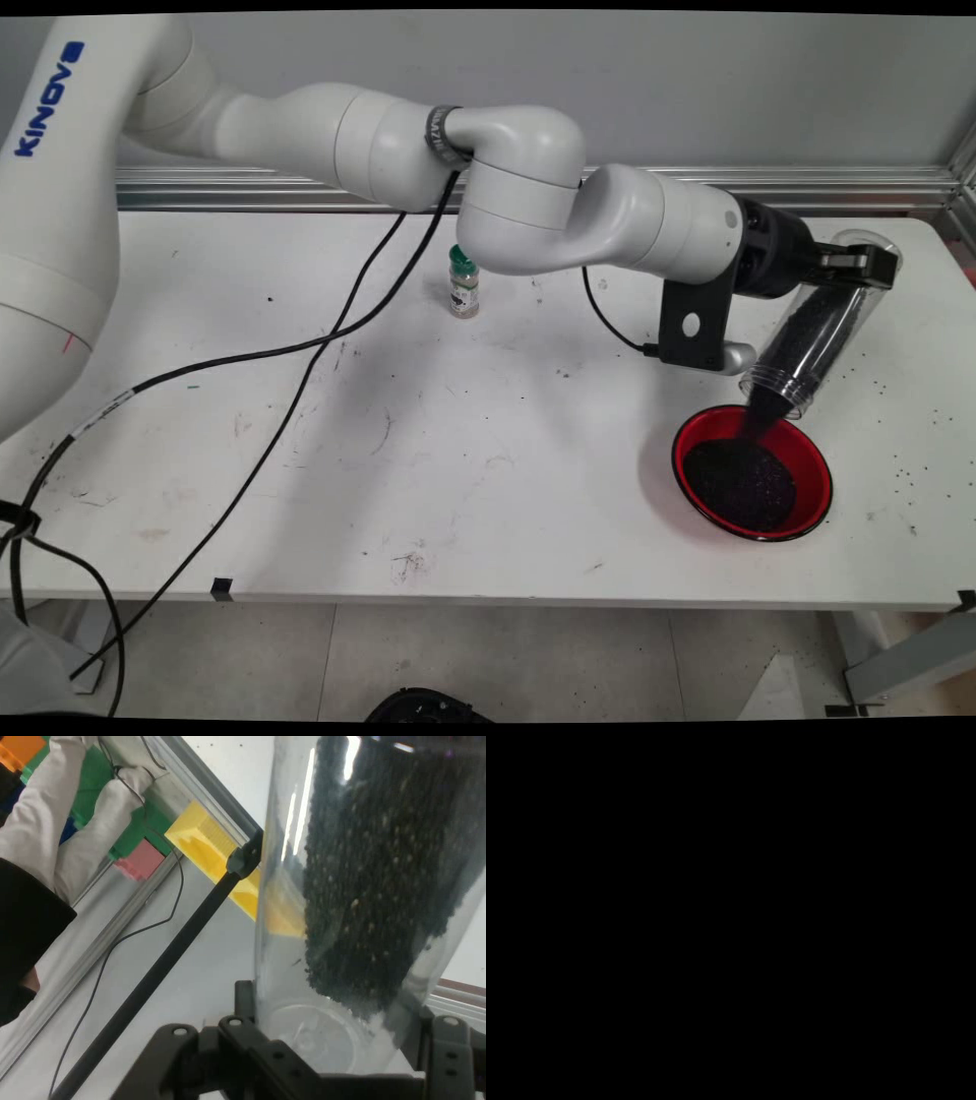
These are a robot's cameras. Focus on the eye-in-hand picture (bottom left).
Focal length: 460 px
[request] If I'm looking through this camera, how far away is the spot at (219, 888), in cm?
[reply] The spot at (219, 888) sits about 62.0cm away.
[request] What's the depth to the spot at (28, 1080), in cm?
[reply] 198.7cm from the camera.
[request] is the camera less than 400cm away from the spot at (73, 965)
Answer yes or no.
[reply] Yes.
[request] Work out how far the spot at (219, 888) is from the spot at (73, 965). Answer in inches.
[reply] The distance is about 75.3in.
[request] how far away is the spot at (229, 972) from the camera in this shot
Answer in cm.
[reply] The depth is 144.7cm.
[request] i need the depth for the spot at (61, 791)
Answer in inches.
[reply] 74.8in from the camera.
